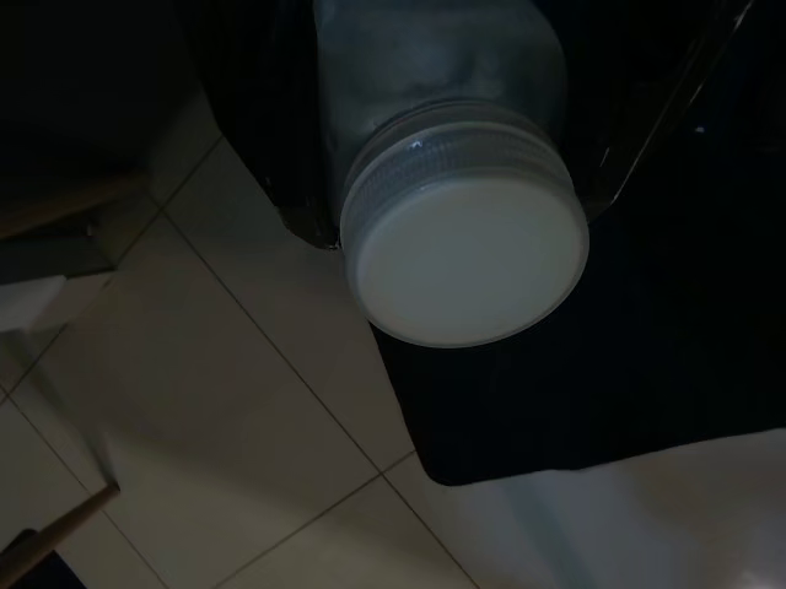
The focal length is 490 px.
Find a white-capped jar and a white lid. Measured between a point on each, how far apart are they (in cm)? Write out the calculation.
White-capped jar: at (457, 209), depth ≈ 5.9 cm
White lid: at (464, 238), depth ≈ 6.2 cm
Difference across the image ≈ 0.3 cm
Depth difference = 6.2 - 5.9 = 0.3 cm
Straight-line distance = sqrt(difference across the image^2 + depth difference^2) = sqrt(0.3^2 + 0.3^2) = 0.4 cm
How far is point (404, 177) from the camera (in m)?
0.059
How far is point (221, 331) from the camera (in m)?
0.835
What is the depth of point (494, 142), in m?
0.060
